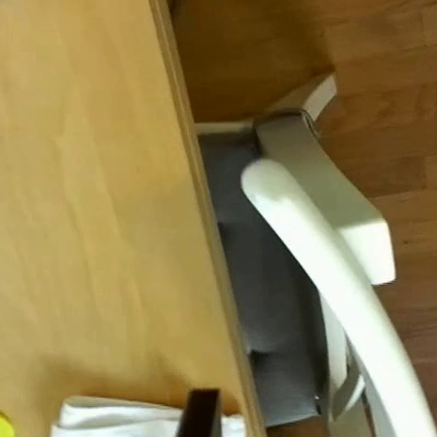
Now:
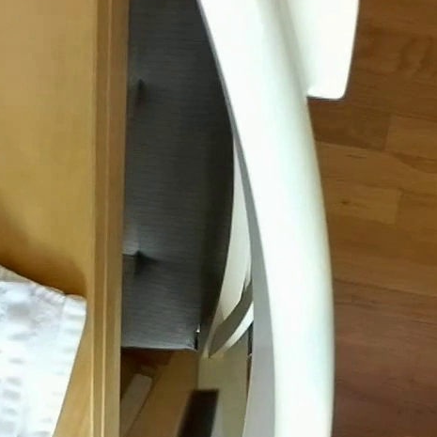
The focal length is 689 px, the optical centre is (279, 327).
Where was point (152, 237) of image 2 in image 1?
[259, 334]
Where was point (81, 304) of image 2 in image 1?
[239, 420]
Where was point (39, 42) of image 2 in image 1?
[168, 254]
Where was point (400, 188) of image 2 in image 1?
out of view
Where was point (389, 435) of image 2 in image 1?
out of view
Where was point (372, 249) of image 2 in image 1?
out of view
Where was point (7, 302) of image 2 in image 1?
hidden
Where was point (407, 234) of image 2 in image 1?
out of view
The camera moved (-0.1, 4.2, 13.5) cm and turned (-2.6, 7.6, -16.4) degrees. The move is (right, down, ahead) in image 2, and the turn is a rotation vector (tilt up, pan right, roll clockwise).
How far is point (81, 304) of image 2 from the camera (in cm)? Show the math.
Same point in image 1: (239, 420)
Lens distortion: small
Corrected for the turn = (239, 420) rotated by (2.6, -7.6, 16.4) degrees = (127, 362)
Shift in y = 362 - 304 = 58 px
Pixels from centre = 362 - 327 = 35 px
Depth = (focal length * move down - pixels from centre * move ahead) / shift = (689 * 4.2 - 35 * 13.5) / 58 = (2893.8 - 472.5) / 58 = 2421.3 / 58 = 41.7 cm
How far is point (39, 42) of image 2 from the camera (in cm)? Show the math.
Same point in image 1: (168, 254)
Lens distortion: small
Corrected for the turn = (168, 254) rotated by (2.6, -7.6, 16.4) degrees = (103, 177)
Shift in y = 177 - 42 = 135 px
Pixels from centre = 177 - 327 = -150 px
Depth = (focal length * move down - pixels from centre * move ahead) / shift = (689 * 4.2 - (-150) * 13.5) / 135 = (2893.8 - (-2025)) / 135 = 4918.8 / 135 = 36.4 cm
